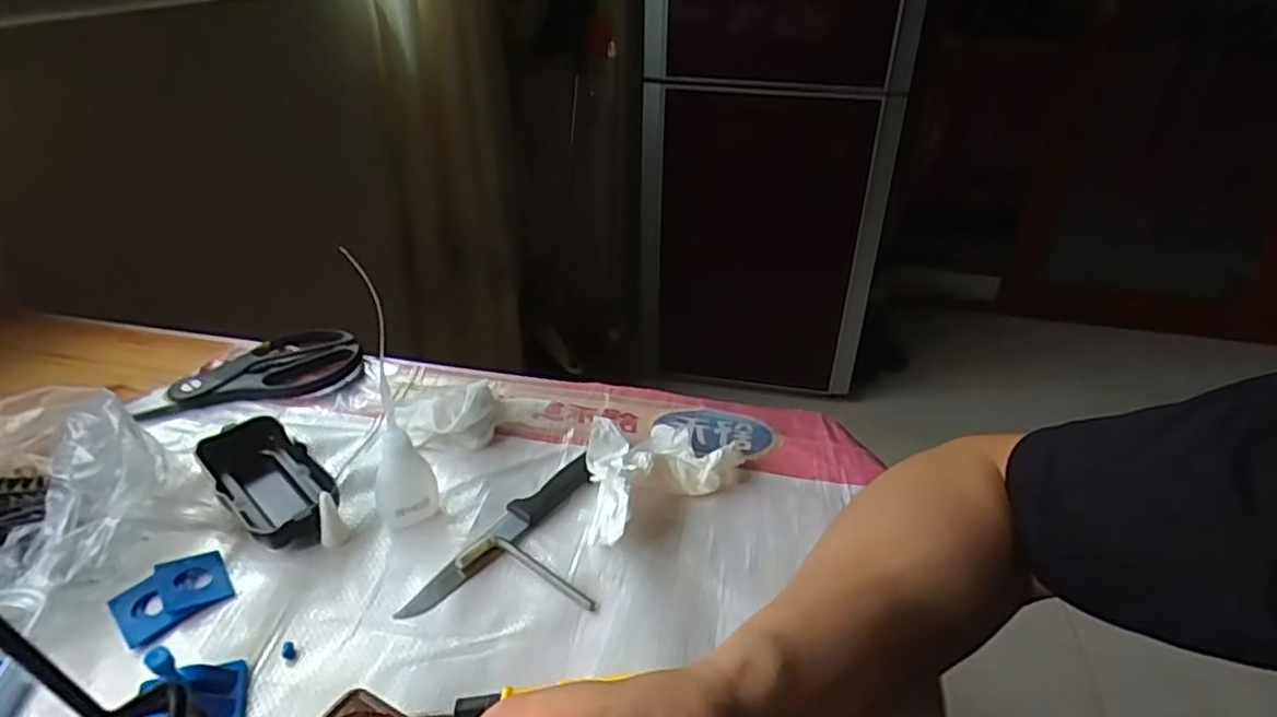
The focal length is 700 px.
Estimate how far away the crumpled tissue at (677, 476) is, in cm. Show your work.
Edges: (586, 459), (744, 459)
Real span: about 10.0 cm
Span in pixels = 744 - 586 = 158 px
Distance = focal length * real span / span in pixels = 700 * 10.0 / 158 = 44.3 cm
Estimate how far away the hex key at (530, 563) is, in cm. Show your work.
Edges: (454, 559), (596, 603)
Real span: about 8.2 cm
Span in pixels = sqrt((596 - 454)^2 + (603 - 559)^2) = 149 px
Distance = focal length * real span / span in pixels = 700 * 8.2 / 149 = 38.5 cm
